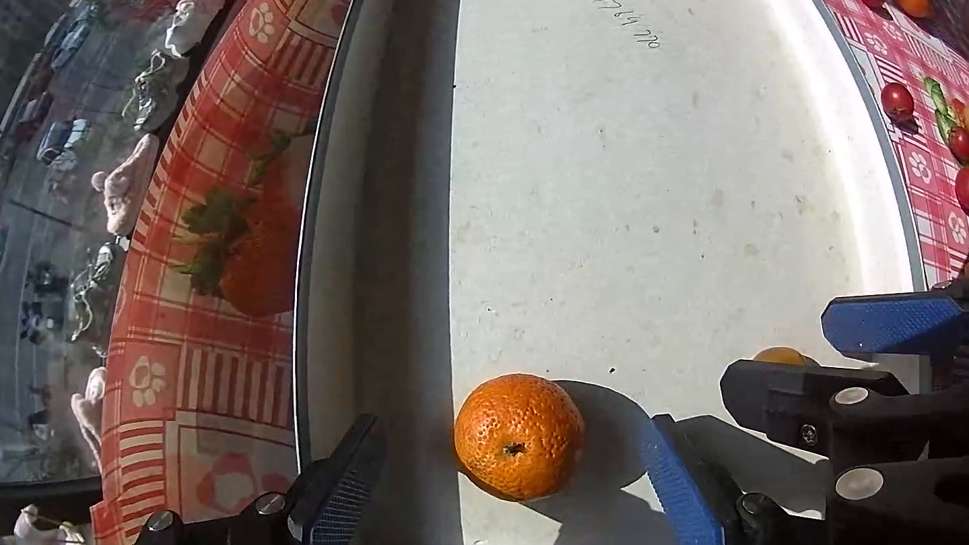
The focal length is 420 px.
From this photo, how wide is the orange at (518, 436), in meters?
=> 0.035 meters
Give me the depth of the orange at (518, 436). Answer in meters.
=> 0.102 meters
